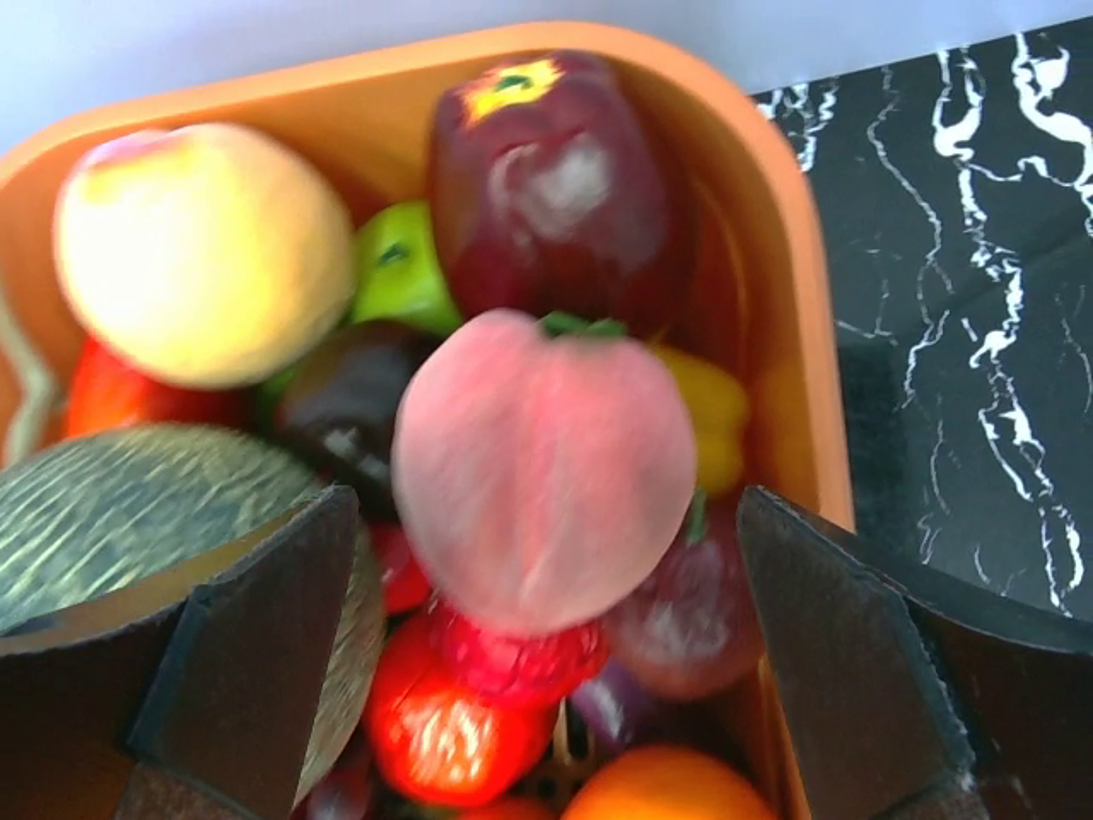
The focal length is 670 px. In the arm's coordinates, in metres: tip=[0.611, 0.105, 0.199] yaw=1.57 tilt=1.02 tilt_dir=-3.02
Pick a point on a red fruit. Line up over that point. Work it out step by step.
Red fruit: pixel (543, 456)
Spot straight below the gripper: (545, 504)
Error right in the image ≈ 0.002 m
Error up in the image ≈ 0.009 m
Image right, in the arm's axes = (cos(yaw), sin(yaw)) = (cos(1.57), sin(1.57)) = (0.001, 1.000)
Image up, in the arm's axes = (-sin(yaw), cos(yaw)) = (-1.000, 0.001)
Move = error right × image right + error up × image up = 0.002 × (0.001, 1.000) + 0.009 × (-1.000, 0.001) = (-0.009, 0.002) m
Target = tip + move = (0.611, 0.105) + (-0.009, 0.002) = (0.602, 0.107) m
Length of the move = √((-0.009)² + 0.002²) = 0.009 m
Lined up to begin with (within 0.02 m)? 0.009 < 0.02, so yes
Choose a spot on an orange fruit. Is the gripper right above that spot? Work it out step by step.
Orange fruit: pixel (658, 781)
Spot straight below the gripper: (545, 504)
Error right in the image ≈ 0.019 m
Error up in the image ≈ -0.085 m
Image right, in the arm's axes = (cos(yaw), sin(yaw)) = (cos(1.57), sin(1.57)) = (0.001, 1.000)
Image up, in the arm's axes = (-sin(yaw), cos(yaw)) = (-1.000, 0.001)
Move = error right × image right + error up × image up = 0.019 × (0.001, 1.000) + (-0.085) × (-1.000, 0.001) = (0.085, 0.019) m
Target = tip + move = (0.611, 0.105) + (0.085, 0.019) = (0.696, 0.124) m
Length of the move = √(0.085² + 0.019²) = 0.087 m
Lined up (within 0.02 m)? 0.087 ≥ 0.02, so no
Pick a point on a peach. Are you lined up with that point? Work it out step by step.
Peach: pixel (202, 243)
Spot straight below the gripper: (545, 504)
Error right in the image ≈ -0.089 m
Error up in the image ≈ 0.067 m
Image right, in the arm's axes = (cos(yaw), sin(yaw)) = (cos(1.57), sin(1.57)) = (0.001, 1.000)
Image up, in the arm's axes = (-sin(yaw), cos(yaw)) = (-1.000, 0.001)
Move = error right × image right + error up × image up = -0.089 × (0.001, 1.000) + 0.067 × (-1.000, 0.001) = (-0.067, -0.089) m
Target = tip + move = (0.611, 0.105) + (-0.067, -0.089) = (0.544, 0.016) m
Length of the move = √((-0.067)² + (-0.089)²) = 0.111 m
Lined up (within 0.02 m)? 0.111 ≥ 0.02, so no
